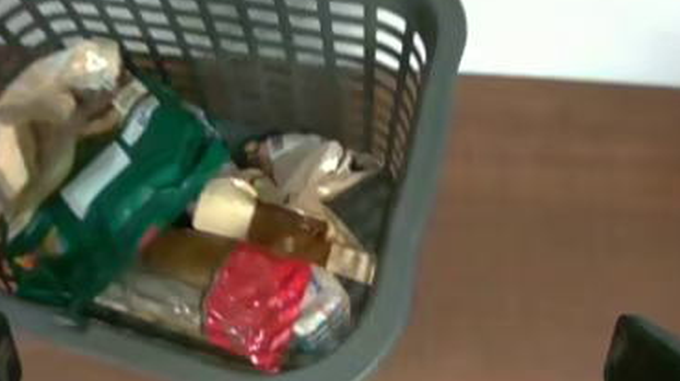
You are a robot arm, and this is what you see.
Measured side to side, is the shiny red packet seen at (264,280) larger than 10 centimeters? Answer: No
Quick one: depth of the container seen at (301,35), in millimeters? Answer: Roughly 498 millimeters
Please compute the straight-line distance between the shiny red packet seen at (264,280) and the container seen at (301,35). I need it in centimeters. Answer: Roughly 20.1 centimeters
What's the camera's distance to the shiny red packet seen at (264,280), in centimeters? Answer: Roughly 47.4 centimeters
